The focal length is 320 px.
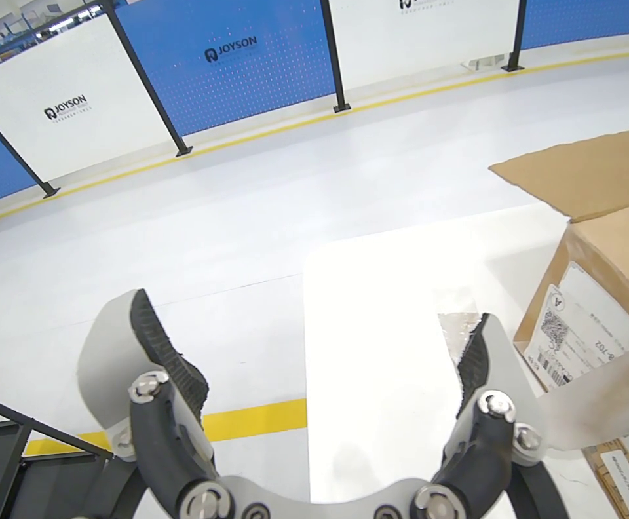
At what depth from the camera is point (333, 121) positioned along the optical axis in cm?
262.7

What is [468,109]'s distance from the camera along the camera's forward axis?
2.26 metres

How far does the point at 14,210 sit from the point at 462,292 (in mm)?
3910

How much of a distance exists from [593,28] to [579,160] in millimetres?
3328

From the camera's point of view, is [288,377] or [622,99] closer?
[288,377]

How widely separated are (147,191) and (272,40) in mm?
1442

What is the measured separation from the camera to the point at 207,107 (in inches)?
106.70

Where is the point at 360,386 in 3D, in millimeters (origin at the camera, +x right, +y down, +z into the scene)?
(50, 137, 328)

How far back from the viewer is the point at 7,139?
2695 millimetres

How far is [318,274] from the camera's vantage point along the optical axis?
468 mm

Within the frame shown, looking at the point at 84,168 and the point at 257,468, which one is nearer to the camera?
the point at 257,468

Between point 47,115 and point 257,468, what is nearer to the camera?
point 257,468

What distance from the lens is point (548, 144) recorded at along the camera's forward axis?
175.9 cm

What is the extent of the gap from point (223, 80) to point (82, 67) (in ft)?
3.46

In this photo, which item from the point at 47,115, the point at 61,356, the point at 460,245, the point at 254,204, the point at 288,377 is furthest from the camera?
the point at 47,115

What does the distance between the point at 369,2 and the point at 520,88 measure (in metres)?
1.24

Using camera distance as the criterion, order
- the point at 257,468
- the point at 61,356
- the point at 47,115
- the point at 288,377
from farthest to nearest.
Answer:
the point at 47,115 → the point at 61,356 → the point at 288,377 → the point at 257,468

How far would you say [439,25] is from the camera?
243.3cm

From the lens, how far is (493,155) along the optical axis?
1.79 meters

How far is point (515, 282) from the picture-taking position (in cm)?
38.7

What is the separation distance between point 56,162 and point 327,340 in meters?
3.55

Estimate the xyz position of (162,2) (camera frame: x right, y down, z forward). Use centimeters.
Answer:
(-103.7, -175.4, 226.8)

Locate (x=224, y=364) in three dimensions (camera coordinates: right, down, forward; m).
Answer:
(-0.341, 0.393, 1.152)
